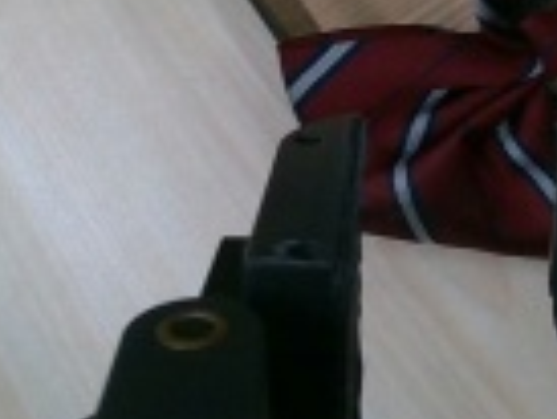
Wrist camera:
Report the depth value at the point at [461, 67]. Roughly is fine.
20 cm
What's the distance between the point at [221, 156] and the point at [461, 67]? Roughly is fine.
8 cm
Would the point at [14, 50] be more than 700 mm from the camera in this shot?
No
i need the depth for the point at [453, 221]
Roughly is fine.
22 cm
